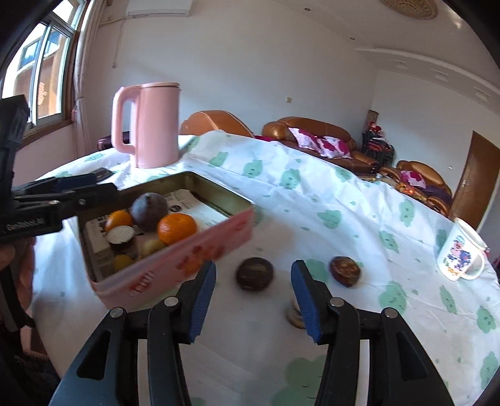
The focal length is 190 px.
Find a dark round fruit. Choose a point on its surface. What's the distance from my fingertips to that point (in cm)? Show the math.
Where the fingertips would meet: pixel (254, 268), depth ≈ 12.9 cm
Dark round fruit: pixel (255, 273), depth ≈ 17.4 cm
Forward = object depth − fingertip depth = 17.4 − 12.9 = 4.5 cm
Right of the fingertips ≈ 0.1 cm
Down from the fingertips ≈ 1.8 cm
Total distance = √(forward² + right² + down²) = √(4.5² + 0.1² + 1.8²) = 4.8 cm
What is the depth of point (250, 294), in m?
0.18
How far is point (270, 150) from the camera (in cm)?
45.9
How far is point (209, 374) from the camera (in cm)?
10.4
